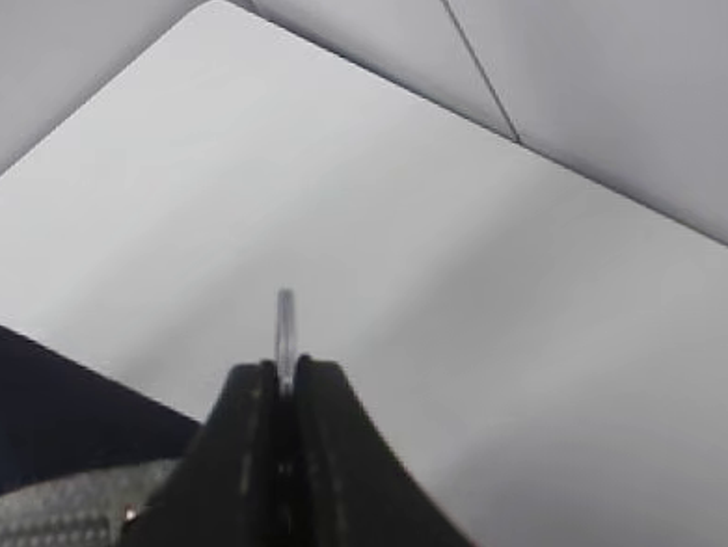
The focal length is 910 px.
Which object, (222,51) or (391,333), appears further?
(222,51)

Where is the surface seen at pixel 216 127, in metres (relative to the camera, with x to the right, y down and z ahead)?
(-0.094, -0.094, 0.578)

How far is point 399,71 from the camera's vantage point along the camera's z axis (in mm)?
504

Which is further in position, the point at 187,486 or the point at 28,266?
the point at 28,266

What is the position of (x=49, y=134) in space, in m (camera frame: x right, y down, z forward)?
(-0.257, -0.113, 0.728)

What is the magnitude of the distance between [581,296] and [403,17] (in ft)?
0.561

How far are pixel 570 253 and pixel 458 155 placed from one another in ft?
0.309

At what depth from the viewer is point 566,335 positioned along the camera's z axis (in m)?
0.333

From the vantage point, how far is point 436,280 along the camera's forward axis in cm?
38.5

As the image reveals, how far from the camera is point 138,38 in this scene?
74.4cm

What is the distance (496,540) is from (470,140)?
0.655 feet

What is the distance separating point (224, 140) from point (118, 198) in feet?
0.282

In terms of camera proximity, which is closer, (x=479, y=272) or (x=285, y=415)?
(x=285, y=415)

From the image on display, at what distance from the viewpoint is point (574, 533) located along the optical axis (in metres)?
0.286

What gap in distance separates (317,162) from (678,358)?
0.786ft

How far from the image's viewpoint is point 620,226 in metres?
0.351

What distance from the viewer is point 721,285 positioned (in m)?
0.313

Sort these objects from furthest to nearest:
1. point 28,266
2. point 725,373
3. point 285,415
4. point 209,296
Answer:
1. point 28,266
2. point 209,296
3. point 725,373
4. point 285,415

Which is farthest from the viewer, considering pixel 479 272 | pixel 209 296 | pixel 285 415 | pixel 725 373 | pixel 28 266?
pixel 28 266

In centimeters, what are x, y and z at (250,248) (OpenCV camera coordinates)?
(-5.9, -1.3, 47.3)

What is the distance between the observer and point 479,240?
1.265ft

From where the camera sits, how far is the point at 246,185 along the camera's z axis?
0.514 meters

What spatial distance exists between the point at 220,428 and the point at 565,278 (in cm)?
26.8
